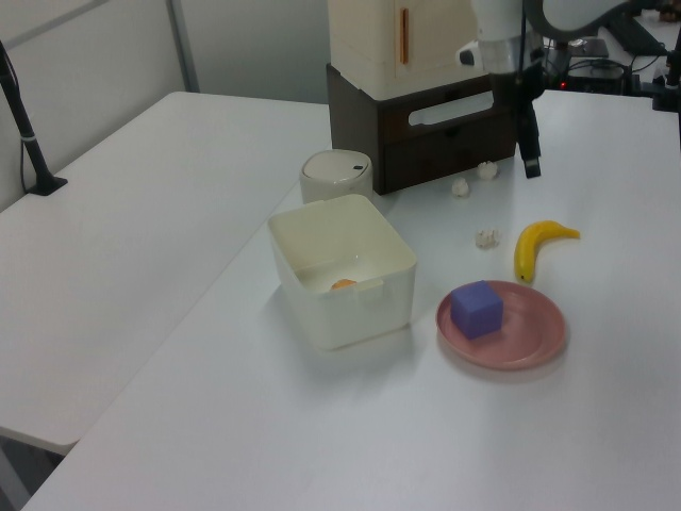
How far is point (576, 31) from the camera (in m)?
0.78
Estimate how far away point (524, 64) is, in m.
0.90
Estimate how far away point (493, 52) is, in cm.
90.7
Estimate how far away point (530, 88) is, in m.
0.93
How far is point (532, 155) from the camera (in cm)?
95.0
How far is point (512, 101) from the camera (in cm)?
94.5
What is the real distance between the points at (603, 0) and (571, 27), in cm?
4.3
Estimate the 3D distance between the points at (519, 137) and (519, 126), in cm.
1.8
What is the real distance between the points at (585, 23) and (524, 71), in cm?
16.7
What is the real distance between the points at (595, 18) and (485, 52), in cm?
17.9
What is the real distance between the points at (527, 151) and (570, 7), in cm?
23.9
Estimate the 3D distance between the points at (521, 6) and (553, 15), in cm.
10.7
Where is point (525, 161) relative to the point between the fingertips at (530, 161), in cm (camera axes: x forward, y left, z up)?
-5.2, 2.3, -0.8
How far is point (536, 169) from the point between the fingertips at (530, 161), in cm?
5.9
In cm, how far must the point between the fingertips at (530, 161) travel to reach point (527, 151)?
8.6
